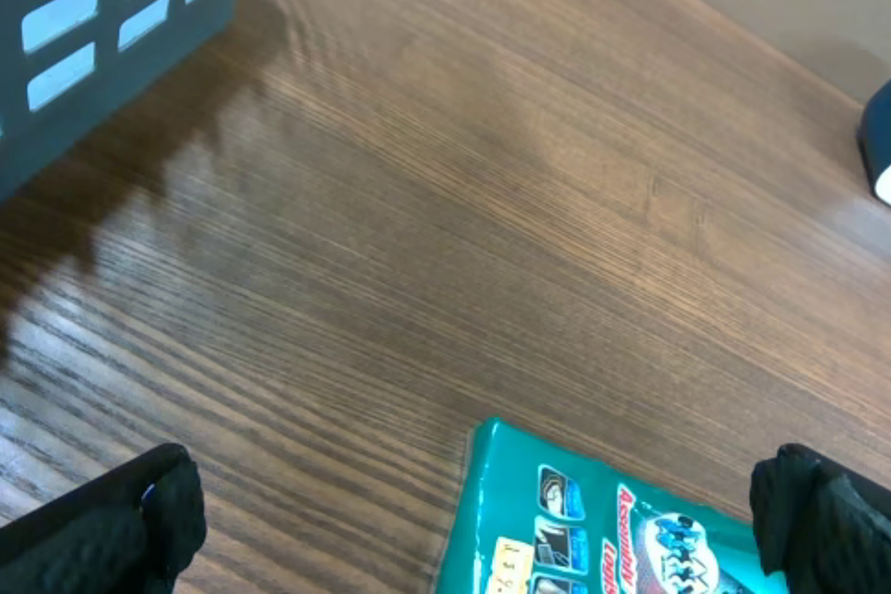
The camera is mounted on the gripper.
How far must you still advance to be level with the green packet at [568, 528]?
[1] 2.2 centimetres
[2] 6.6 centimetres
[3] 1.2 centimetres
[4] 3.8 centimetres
[2]
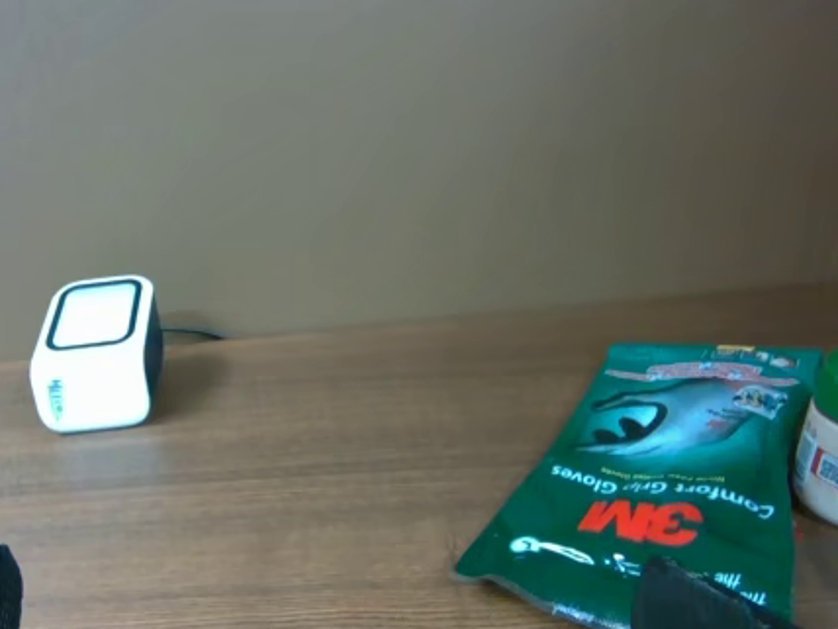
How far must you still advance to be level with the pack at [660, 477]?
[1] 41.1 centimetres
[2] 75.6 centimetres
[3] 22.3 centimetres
[3]
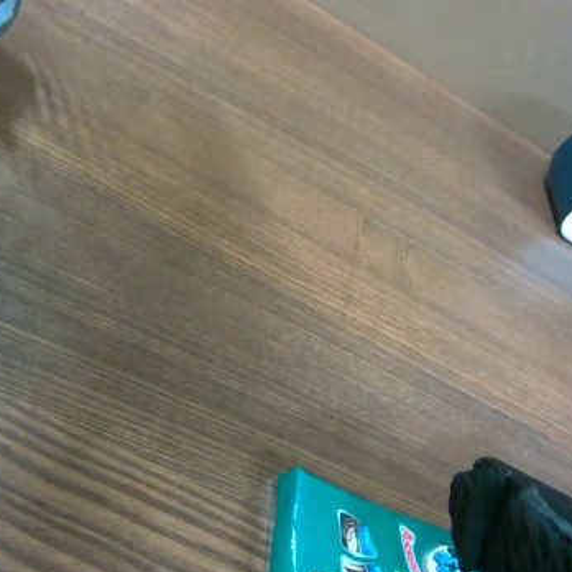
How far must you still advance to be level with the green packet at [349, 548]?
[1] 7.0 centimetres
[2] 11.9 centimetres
[1]
